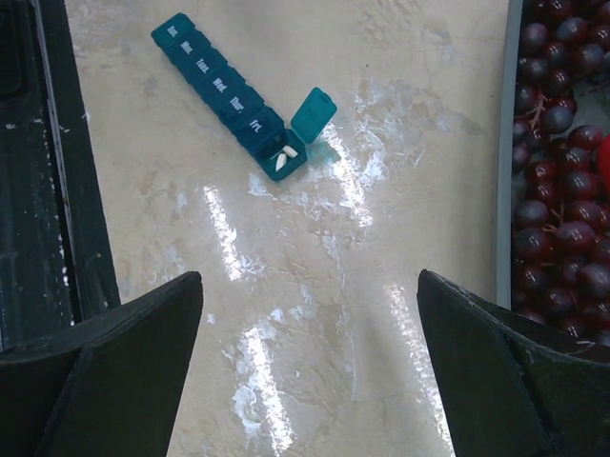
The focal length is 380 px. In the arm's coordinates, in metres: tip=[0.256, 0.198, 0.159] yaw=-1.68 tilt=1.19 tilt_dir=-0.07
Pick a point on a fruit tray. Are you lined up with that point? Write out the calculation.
Fruit tray: at (554, 151)
Going straight down, the gripper lands at: (331, 315)
Gap right in the image ≈ 0.172 m
Gap up in the image ≈ 0.116 m
Image right, in the arm's axes = (cos(yaw), sin(yaw)) = (cos(-1.68), sin(-1.68)) = (-0.109, -0.994)
Image up, in the arm's axes = (-sin(yaw), cos(yaw)) = (0.994, -0.109)
Move = gap right * image right + gap up * image up = 0.172 * (-0.109, -0.994) + 0.116 * (0.994, -0.109) = (0.097, -0.184) m
New position = tip + move = (0.256, 0.198) + (0.097, -0.184) = (0.353, 0.014) m
Distance to move = sqrt(0.097^2 + (-0.184)^2) = 0.208 m
Lined up (within 0.02 m)? 0.208 >= 0.02, so no
